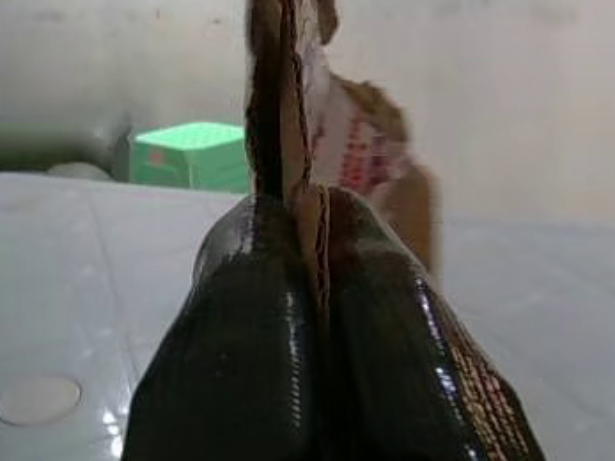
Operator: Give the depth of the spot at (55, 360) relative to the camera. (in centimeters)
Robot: roughly 42 centimeters
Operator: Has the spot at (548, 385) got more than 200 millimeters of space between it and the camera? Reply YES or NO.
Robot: YES
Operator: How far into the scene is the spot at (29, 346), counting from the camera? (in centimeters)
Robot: roughly 44 centimeters
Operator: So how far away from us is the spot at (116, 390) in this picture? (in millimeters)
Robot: roughly 394 millimeters
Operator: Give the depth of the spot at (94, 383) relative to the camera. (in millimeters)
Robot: roughly 402 millimeters
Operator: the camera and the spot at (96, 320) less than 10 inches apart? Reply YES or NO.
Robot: NO
